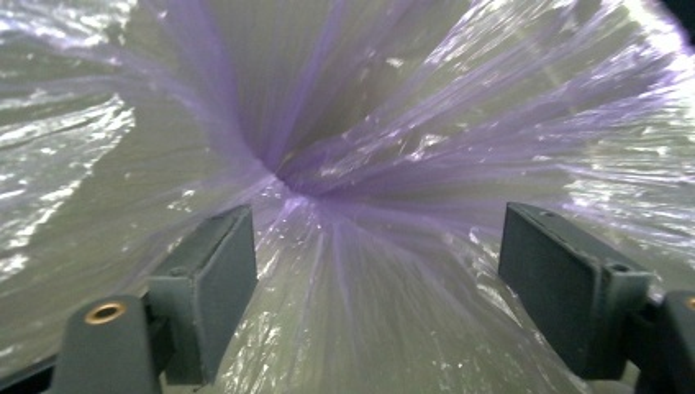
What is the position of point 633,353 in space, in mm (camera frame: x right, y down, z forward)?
(52, 28, 64)

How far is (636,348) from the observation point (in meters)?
0.064

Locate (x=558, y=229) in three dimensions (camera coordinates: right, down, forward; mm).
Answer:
(49, 7, 83)

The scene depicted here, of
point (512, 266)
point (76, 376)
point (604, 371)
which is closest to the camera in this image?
point (76, 376)

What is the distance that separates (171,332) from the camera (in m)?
0.066

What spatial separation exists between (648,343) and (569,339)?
0.014 metres

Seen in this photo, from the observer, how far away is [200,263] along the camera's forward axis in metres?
0.069

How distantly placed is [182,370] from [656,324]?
0.282 ft

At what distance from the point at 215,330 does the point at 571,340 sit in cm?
7.4

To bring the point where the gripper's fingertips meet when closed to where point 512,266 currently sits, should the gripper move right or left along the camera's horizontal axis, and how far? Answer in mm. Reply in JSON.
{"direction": "right", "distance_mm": 36}

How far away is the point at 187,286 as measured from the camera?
0.211 feet

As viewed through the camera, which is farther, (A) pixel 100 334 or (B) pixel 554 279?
(B) pixel 554 279

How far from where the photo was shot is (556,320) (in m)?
0.078

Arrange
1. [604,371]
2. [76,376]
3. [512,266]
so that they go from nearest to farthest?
[76,376], [604,371], [512,266]

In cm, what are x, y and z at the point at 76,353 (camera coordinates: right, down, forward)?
(-4.0, 2.3, 5.2)

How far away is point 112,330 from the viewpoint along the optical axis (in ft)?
0.186

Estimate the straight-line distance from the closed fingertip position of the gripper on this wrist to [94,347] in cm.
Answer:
7.7

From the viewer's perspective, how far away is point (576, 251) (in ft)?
0.236

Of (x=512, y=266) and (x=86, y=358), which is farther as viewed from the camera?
(x=512, y=266)

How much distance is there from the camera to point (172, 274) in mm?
66

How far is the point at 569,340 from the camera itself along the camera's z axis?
0.240 feet

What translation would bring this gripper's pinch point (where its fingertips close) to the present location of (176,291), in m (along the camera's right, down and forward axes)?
(-0.040, 0.011, -0.048)

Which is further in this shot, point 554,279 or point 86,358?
point 554,279

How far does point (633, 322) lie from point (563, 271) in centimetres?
1.4
